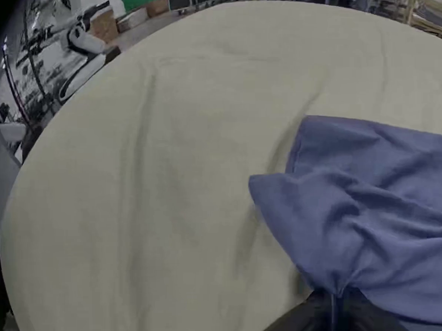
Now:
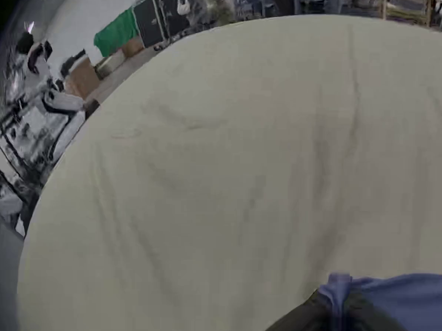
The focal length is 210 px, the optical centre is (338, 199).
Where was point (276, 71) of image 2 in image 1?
[322, 41]
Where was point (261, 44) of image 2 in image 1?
[305, 20]
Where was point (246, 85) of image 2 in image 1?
[299, 45]
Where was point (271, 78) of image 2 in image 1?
[319, 45]
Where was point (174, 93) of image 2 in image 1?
[230, 38]
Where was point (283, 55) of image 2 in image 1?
[326, 32]
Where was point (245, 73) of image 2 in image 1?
[295, 37]
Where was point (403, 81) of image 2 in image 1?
[418, 70]
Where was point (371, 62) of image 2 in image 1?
[395, 52]
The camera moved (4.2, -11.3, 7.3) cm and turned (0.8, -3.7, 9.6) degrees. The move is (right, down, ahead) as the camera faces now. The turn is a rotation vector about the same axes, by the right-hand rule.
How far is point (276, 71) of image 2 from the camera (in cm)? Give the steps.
Same point in image 1: (322, 41)
Lens distortion: too large to triangulate
Estimated depth ≈ 32.4 cm
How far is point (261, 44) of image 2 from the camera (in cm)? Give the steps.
Same point in image 1: (305, 20)
Lens distortion: too large to triangulate
Estimated depth ≈ 42.9 cm
